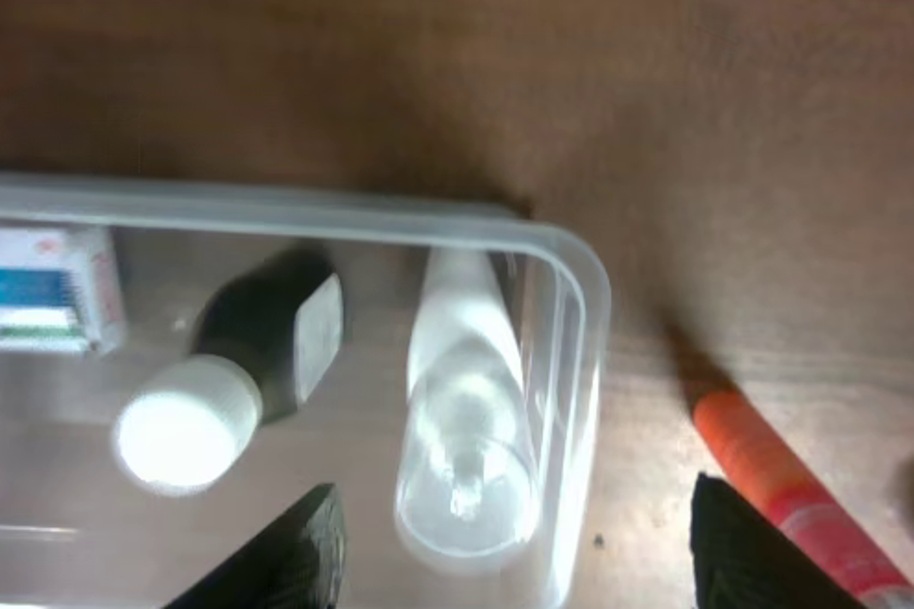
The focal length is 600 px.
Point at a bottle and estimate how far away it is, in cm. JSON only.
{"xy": [248, 373], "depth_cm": 16.9}
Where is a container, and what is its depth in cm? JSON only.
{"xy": [47, 547], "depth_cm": 30.1}
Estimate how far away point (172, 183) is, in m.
0.245
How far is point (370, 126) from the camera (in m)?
0.241
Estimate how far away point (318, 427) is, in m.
0.282
